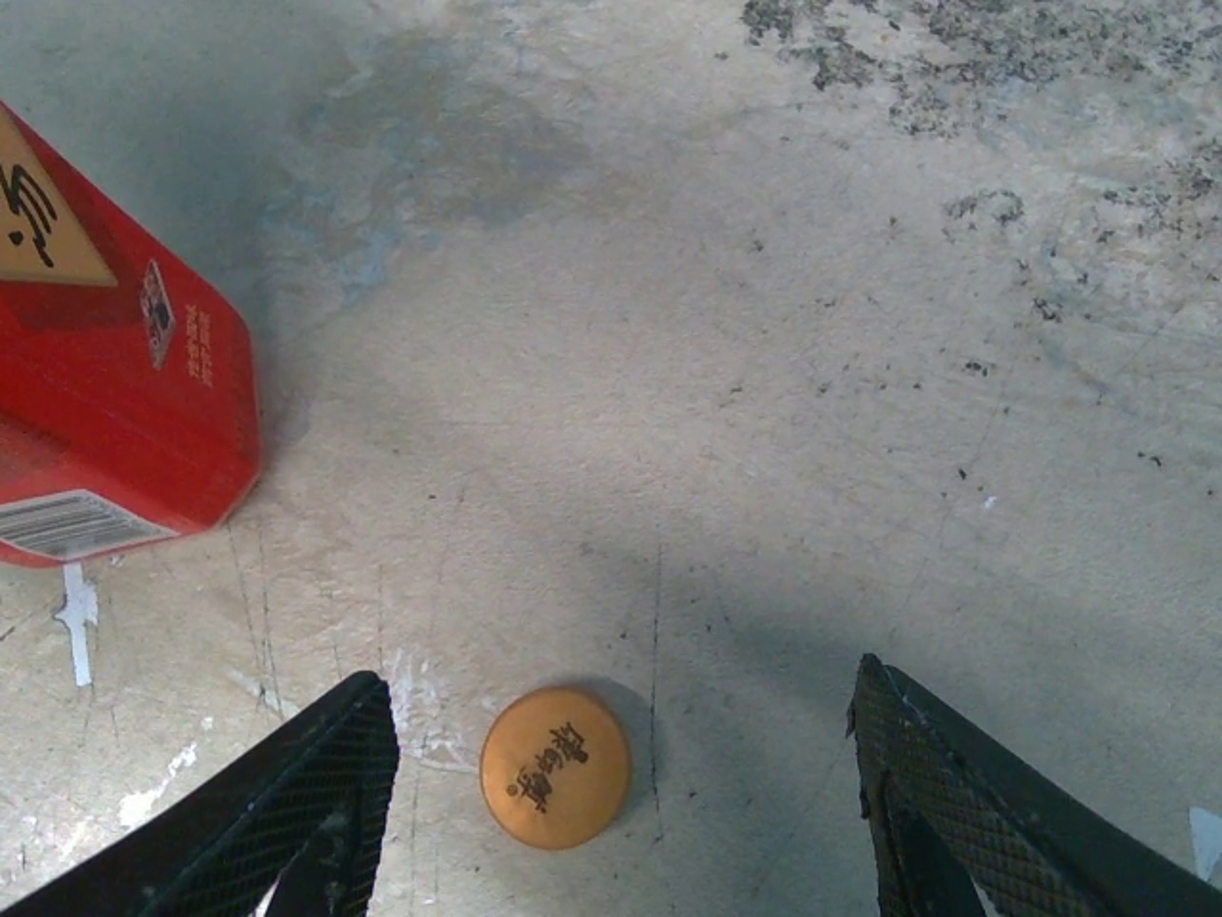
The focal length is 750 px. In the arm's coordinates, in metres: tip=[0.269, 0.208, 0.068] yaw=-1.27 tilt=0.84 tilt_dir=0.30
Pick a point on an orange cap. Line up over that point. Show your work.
Orange cap: at (554, 767)
Going straight down, the gripper lands at: (624, 716)
Gap right in the image ≈ -0.013 m
Gap up in the image ≈ -0.009 m
Image right, in the arm's axes = (cos(yaw), sin(yaw)) = (cos(-1.27), sin(-1.27)) = (0.296, -0.955)
Image up, in the arm's axes = (-sin(yaw), cos(yaw)) = (0.955, 0.296)
Move = gap right · image right + gap up · image up = -0.013 · (0.296, -0.955) + (-0.009) · (0.955, 0.296) = (-0.012, 0.010) m
Target = tip + move = (0.269, 0.208) + (-0.012, 0.010) = (0.257, 0.218) m
Distance to move = √((-0.012)² + 0.010²) = 0.016 m
Lined up before the move (within 0.02 m)? 0.016 < 0.02, so yes
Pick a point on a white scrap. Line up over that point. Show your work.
White scrap: at (77, 623)
Going straight down, the gripper lands at: (624, 716)
Gap right in the image ≈ -0.121 m
Gap up in the image ≈ 0.019 m
Image right, in the arm's axes = (cos(yaw), sin(yaw)) = (cos(-1.27), sin(-1.27)) = (0.296, -0.955)
Image up, in the arm's axes = (-sin(yaw), cos(yaw)) = (0.955, 0.296)
Move = gap right · image right + gap up · image up = -0.121 · (0.296, -0.955) + 0.019 · (0.955, 0.296) = (-0.018, 0.121) m
Target = tip + move = (0.269, 0.208) + (-0.018, 0.121) = (0.251, 0.329) m
Distance to move = √((-0.018)² + 0.121²) = 0.122 m
Lined up before the move (within 0.02 m)? 0.122 ≥ 0.02, so no
